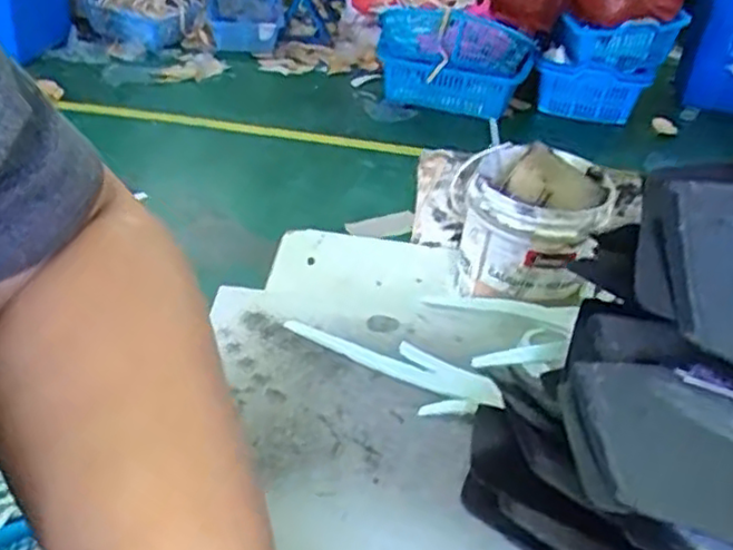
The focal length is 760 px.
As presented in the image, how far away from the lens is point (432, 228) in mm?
601

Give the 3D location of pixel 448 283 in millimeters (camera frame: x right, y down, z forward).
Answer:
(61, 6, 569)

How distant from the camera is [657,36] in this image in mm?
2512

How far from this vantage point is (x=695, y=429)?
29.5 cm

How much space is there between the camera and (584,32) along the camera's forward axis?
2423 mm

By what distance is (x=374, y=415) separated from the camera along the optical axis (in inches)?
16.05

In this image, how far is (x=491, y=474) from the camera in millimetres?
347

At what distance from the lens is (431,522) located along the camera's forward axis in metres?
0.359

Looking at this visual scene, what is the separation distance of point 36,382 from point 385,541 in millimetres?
182

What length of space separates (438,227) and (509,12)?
199.9 cm

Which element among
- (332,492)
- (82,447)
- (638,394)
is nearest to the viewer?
(82,447)

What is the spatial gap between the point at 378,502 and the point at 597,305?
138 millimetres

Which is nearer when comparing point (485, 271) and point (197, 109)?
point (485, 271)

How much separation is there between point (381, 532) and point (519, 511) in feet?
0.215

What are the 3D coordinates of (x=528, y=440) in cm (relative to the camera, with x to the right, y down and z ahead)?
(7.3, 7.4, 34.2)

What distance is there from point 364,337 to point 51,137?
23.7 centimetres

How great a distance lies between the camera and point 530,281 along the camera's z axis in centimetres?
49.8

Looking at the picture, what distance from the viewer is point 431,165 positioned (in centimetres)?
56.1

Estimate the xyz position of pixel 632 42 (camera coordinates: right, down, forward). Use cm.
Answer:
(85.9, -75.1, 246.7)

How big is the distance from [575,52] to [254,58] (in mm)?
1159

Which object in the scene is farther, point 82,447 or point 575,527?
point 575,527

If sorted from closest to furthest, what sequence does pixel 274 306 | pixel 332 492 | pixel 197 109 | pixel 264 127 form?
pixel 332 492, pixel 274 306, pixel 264 127, pixel 197 109

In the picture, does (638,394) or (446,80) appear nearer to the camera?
(638,394)
